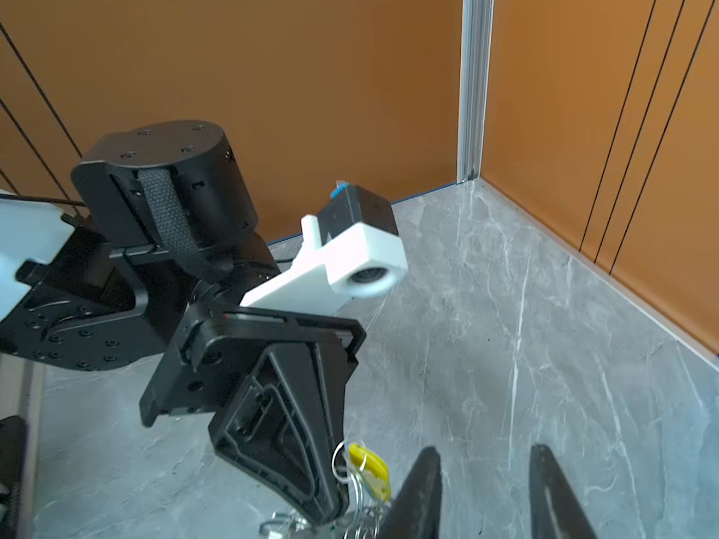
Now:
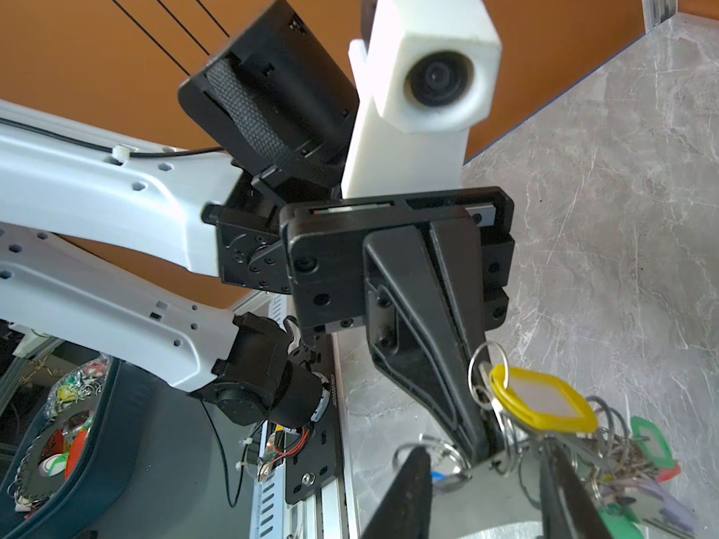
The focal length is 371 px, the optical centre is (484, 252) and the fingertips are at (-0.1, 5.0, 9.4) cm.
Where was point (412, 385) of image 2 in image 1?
[263, 469]
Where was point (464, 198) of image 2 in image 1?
[333, 324]
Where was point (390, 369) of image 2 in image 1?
[239, 455]
